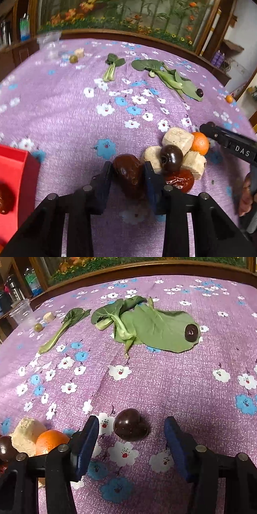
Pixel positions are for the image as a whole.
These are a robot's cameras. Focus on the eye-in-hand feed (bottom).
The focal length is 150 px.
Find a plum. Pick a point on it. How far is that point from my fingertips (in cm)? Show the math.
Where the fingertips would meet: pixel (131, 421), depth: about 12.9 cm
Plum: pixel (131, 425), depth: about 10.8 cm
Forward = object depth - fingertip depth = 10.8 - 12.9 = -2.1 cm
Right of the fingertips: about 0.0 cm
Down from the fingertips: about -0.3 cm
Total distance = sqrt(forward^2 + right^2 + down^2) = sqrt((-2.1)^2 + 0.0^2 + (-0.3)^2) = 2.1 cm
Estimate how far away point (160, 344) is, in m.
0.189
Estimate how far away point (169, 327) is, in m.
0.210
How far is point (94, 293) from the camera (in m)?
0.406
